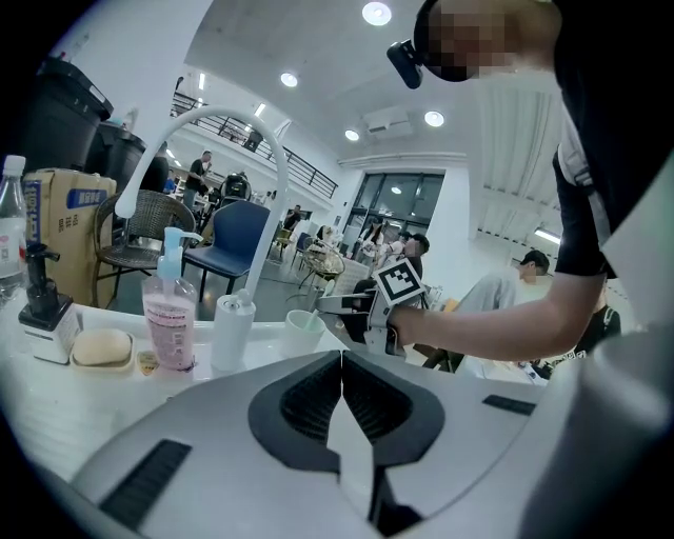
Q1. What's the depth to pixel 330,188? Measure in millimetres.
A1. Approx. 6447 mm.

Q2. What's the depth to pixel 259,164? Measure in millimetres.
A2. Approx. 4614 mm.

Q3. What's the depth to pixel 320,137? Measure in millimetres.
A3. Approx. 5334 mm.

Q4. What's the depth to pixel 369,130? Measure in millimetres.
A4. Approx. 3975 mm.

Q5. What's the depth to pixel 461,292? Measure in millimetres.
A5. Approx. 3330 mm.

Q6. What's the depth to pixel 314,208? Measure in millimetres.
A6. Approx. 6346 mm.

